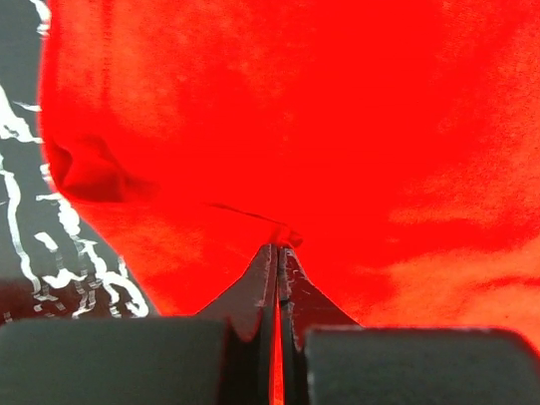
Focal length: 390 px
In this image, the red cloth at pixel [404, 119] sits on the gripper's right.
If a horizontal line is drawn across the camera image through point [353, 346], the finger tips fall above it.
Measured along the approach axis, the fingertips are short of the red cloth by 2.7 centimetres.
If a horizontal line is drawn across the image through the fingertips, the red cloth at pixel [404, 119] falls above it.
